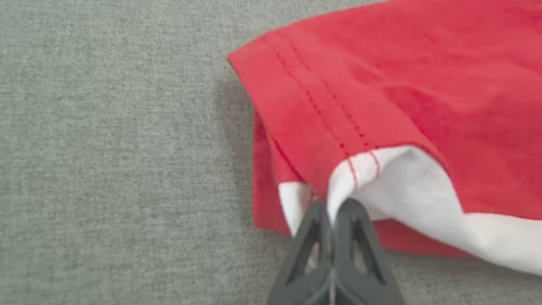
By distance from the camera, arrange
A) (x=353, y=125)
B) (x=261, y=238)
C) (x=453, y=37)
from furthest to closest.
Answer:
(x=453, y=37) > (x=261, y=238) > (x=353, y=125)

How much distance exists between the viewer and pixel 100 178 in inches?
5.13

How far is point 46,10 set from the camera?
0.548 ft

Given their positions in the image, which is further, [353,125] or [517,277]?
[517,277]

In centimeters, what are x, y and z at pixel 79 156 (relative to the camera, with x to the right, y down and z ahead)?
(-5.1, 0.1, 13.3)

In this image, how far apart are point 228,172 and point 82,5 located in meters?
0.085

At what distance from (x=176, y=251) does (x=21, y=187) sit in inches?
1.67

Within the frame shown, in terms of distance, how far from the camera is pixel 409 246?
133 mm

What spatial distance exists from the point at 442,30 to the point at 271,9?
70 mm

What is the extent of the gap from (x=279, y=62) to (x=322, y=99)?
0.87 inches

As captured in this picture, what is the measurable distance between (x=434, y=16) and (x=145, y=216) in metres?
0.113

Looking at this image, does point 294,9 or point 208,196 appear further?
point 294,9

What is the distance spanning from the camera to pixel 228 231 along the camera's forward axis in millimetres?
128

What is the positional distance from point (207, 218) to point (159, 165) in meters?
0.021

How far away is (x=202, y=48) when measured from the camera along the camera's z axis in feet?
0.553

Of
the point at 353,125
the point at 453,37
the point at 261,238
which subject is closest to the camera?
the point at 353,125

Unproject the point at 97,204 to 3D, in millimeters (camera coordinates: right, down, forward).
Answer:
(-44, 14, 126)

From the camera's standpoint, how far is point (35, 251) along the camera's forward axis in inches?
4.58

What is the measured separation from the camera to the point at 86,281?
114 mm

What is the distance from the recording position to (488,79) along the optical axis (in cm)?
14.3

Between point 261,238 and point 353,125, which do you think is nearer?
point 353,125

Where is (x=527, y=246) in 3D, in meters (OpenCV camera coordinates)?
(0.075, 0.028, 0.131)

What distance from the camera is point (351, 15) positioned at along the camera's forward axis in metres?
0.155
